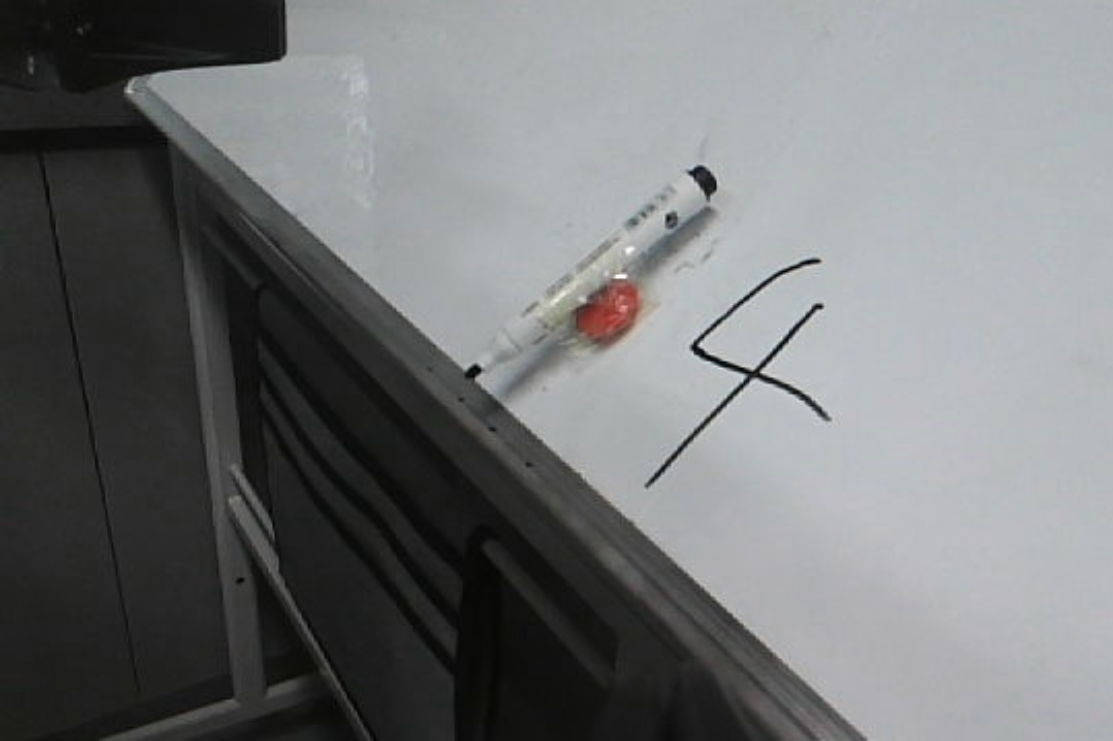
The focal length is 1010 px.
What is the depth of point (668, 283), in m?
0.420
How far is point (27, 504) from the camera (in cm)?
105.5
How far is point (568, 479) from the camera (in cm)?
39.2
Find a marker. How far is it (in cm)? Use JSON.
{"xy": [686, 195], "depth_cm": 40.9}
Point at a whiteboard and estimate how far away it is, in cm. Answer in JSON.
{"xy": [1035, 560], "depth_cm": 28.7}
